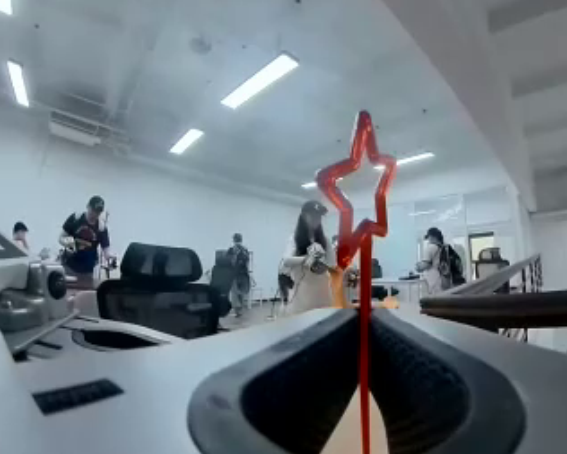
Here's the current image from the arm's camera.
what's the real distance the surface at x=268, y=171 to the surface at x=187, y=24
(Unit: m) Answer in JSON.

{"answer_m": 4.65}

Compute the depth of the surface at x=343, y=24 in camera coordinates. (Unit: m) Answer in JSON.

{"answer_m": 2.64}

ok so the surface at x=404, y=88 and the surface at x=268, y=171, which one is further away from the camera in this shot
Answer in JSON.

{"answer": "surface at x=268, y=171"}

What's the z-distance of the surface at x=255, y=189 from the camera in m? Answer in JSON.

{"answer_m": 7.23}

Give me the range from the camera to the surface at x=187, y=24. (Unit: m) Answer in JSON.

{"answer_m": 2.90}

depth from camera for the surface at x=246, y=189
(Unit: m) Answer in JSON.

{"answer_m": 7.18}

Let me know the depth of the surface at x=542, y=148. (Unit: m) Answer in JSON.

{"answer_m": 4.07}

